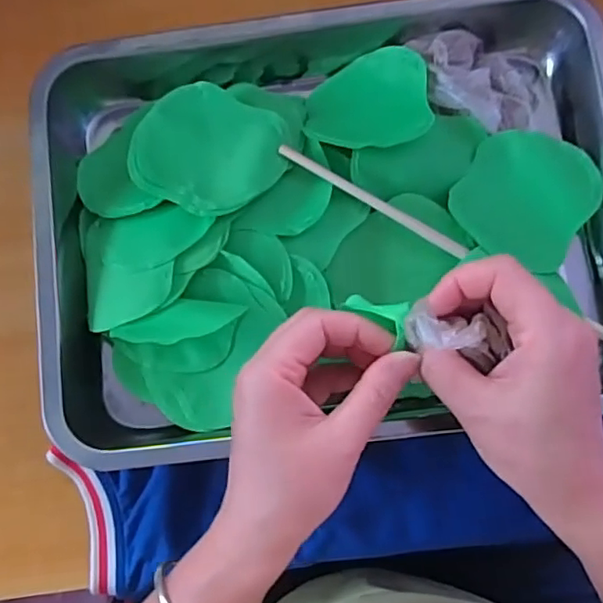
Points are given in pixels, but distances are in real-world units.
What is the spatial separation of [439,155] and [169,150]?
0.17 meters

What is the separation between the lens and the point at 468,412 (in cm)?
26.6

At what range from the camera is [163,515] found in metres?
0.35

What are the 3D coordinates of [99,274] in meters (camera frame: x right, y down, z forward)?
(-0.123, -0.015, 0.364)

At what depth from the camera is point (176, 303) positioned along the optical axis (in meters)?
0.34

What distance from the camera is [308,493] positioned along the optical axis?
0.26m

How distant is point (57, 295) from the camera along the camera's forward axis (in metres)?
0.35

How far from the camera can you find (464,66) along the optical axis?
1.310 ft

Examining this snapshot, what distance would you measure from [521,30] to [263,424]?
343 mm

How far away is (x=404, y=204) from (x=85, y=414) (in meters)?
0.23

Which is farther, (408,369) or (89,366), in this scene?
(89,366)

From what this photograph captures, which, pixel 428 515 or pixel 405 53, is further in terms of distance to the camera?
pixel 405 53

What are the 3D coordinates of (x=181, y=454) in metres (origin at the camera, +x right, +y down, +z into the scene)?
(-0.070, 0.089, 0.341)

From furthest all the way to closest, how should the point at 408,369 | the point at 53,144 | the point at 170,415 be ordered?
the point at 53,144 → the point at 170,415 → the point at 408,369

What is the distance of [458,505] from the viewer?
0.35 metres

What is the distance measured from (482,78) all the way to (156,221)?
0.732ft

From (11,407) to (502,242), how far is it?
327mm

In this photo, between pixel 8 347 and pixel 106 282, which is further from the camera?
pixel 8 347

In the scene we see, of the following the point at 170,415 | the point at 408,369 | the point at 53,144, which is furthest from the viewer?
the point at 53,144

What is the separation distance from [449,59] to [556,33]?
0.08 metres

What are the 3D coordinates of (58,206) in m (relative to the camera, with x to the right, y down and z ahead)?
(-0.151, -0.058, 0.374)

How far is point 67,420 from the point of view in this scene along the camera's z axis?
0.33m

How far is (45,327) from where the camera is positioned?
0.34 metres
